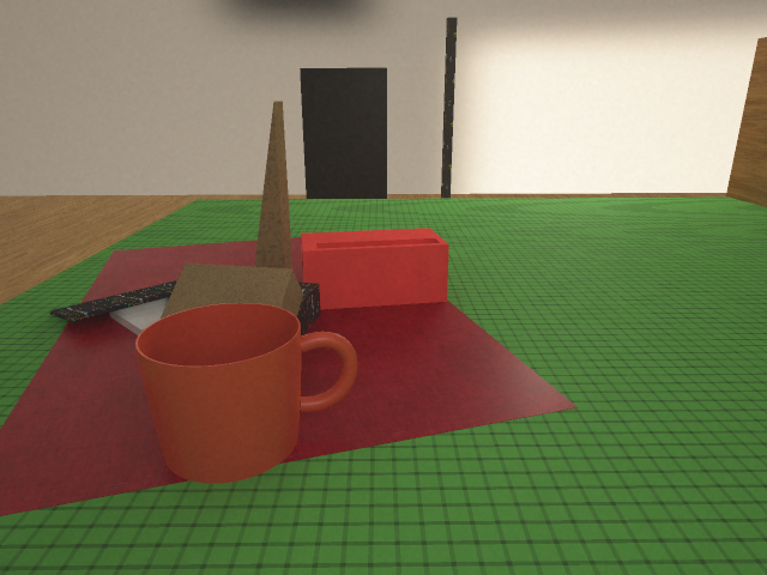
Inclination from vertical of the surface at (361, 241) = 88 deg
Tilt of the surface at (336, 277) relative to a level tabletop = 90 deg
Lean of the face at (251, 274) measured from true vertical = 54 deg
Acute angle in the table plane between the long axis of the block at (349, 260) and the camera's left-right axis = 10 deg
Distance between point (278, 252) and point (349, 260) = 9.4 cm
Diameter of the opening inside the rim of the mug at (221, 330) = 8.8 cm
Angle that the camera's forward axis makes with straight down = 71 deg
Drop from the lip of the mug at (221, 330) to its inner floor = 7.2 cm
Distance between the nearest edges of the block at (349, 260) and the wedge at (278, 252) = 1.7 cm
